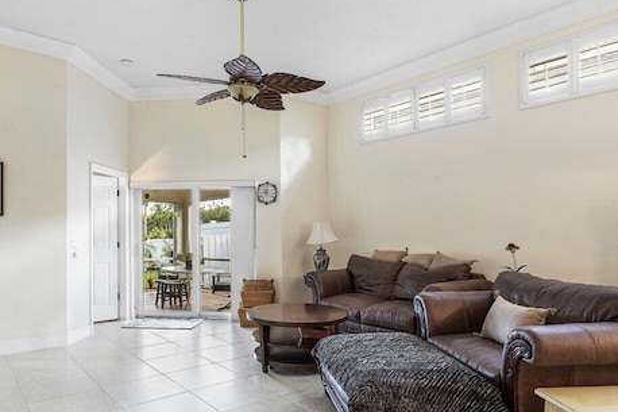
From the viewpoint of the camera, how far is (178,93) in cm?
614

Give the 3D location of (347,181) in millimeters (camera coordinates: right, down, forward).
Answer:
(546, -340, 6329)

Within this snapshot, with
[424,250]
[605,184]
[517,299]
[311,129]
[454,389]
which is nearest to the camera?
[454,389]

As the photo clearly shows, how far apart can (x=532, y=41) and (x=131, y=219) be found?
5300 millimetres

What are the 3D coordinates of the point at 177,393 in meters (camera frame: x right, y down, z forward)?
(-1.03, 1.47, 3.29)

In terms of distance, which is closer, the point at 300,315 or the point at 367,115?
the point at 300,315

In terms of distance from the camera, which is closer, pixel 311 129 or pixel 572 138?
pixel 572 138

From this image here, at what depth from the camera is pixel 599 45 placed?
402 cm

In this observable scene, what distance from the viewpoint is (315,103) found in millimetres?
6558

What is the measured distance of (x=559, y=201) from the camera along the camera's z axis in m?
4.17

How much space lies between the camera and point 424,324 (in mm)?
3361

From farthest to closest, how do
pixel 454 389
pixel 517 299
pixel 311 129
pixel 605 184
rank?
pixel 311 129 → pixel 605 184 → pixel 517 299 → pixel 454 389

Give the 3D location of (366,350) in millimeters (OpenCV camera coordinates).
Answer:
(373, 952, 2829)

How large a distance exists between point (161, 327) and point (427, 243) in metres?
3.55

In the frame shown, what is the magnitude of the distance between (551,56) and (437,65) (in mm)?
1235

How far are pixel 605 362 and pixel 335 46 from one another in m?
3.89

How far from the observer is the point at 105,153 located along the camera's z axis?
5.57 m

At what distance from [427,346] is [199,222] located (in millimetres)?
4056

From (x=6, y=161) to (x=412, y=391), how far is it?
444 cm

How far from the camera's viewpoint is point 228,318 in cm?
613

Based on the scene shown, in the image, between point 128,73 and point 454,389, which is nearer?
point 454,389

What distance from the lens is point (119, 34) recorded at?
4.46 metres

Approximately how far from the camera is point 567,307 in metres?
2.86
